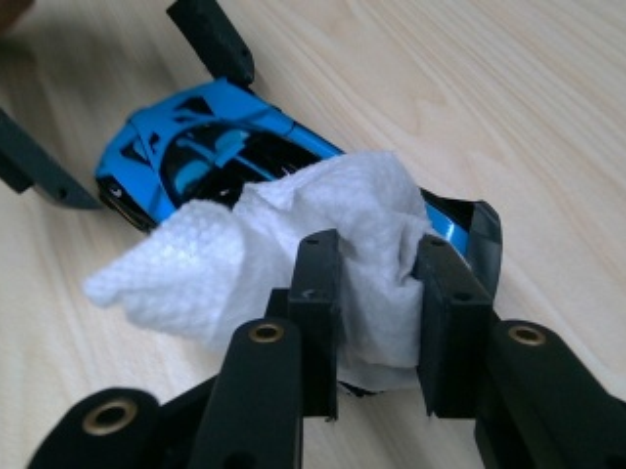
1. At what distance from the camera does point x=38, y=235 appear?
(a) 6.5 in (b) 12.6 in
a
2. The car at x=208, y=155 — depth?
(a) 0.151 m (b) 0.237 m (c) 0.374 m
a
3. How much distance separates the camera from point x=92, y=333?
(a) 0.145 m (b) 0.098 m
a
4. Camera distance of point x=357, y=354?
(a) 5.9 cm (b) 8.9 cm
b
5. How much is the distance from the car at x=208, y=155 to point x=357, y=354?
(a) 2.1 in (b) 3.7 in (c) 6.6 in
b
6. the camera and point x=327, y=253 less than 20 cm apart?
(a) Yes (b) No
a
